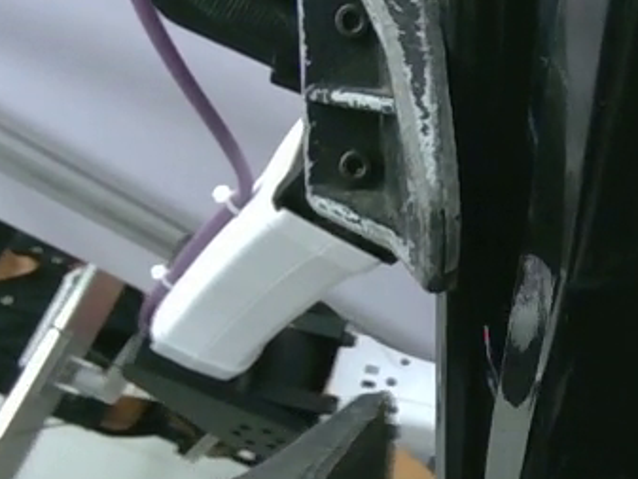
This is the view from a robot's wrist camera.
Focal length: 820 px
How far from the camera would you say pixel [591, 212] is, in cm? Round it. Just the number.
9
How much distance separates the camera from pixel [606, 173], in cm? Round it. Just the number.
8
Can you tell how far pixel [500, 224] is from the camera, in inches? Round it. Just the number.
5
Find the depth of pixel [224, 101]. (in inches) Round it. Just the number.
27
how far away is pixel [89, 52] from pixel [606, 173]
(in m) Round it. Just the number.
0.67
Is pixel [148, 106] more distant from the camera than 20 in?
yep
